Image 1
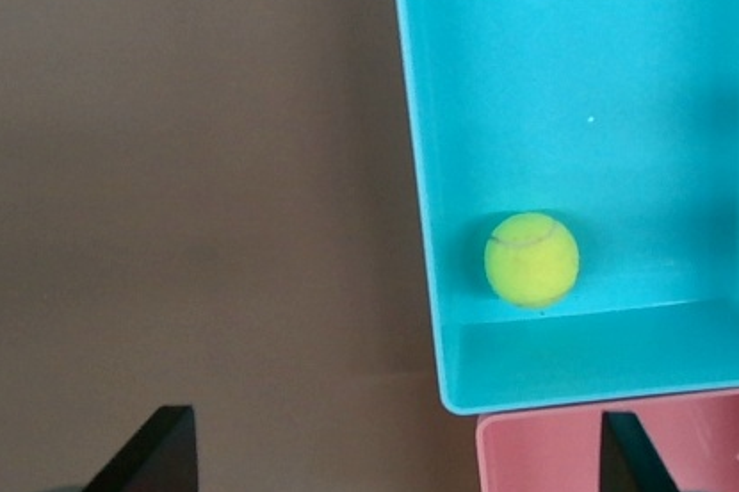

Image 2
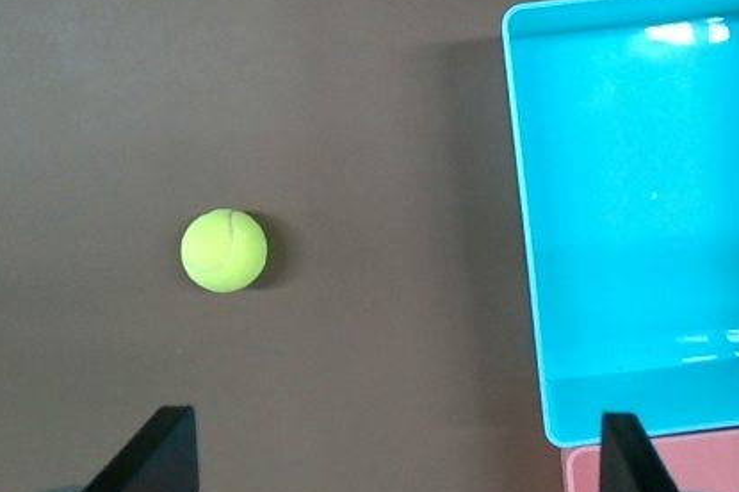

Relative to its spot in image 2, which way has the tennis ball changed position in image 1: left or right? right
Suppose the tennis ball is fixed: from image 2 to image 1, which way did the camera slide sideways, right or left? left
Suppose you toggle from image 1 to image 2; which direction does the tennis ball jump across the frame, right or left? left
